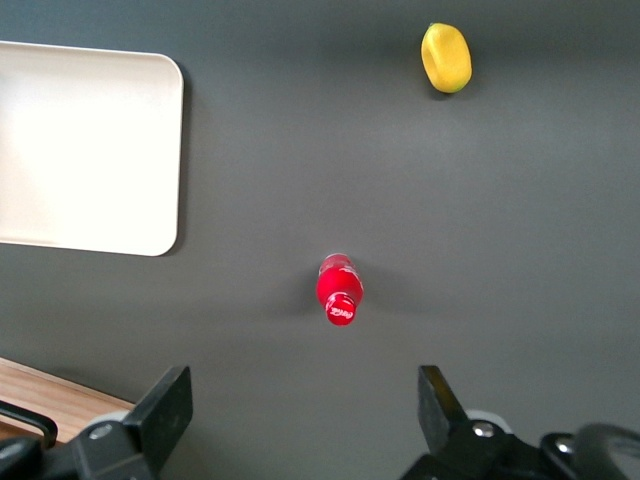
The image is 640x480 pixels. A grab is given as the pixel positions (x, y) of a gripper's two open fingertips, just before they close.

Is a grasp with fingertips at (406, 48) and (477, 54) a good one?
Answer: Yes

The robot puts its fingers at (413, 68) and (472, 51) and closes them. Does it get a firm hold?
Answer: Yes

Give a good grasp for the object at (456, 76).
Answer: [[420, 33], [466, 89]]

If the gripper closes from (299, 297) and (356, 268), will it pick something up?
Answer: No

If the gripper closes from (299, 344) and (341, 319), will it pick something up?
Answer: No

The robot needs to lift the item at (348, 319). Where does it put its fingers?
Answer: [[314, 298], [365, 293]]

